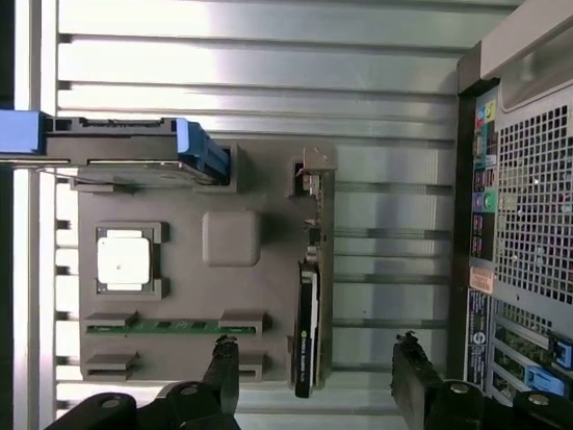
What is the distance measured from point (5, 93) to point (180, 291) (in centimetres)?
122.4

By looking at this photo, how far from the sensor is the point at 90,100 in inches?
14.18

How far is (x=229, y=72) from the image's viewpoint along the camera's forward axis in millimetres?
357

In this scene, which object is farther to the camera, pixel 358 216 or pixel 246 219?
pixel 358 216

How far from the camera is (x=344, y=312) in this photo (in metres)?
0.36

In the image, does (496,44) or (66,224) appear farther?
(66,224)

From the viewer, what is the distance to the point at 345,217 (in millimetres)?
356

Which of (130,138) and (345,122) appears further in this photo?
(345,122)

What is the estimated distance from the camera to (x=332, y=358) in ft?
1.16

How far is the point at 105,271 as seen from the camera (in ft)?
1.10

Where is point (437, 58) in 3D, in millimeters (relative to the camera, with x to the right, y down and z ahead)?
(131, -135, 353)

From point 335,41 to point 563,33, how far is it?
0.17 m

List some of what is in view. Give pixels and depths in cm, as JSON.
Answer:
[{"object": "gpu card", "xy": [308, 330], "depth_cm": 27.5}, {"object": "tray", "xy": [191, 296], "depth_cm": 35.1}, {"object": "case", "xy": [549, 233], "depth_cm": 23.5}]

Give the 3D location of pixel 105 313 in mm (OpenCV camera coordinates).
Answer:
(-152, 83, 346)

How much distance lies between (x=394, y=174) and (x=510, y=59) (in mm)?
125

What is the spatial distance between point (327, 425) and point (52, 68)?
15.46 inches

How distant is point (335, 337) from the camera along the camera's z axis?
0.36 m

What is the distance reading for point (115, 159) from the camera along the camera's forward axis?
0.20m
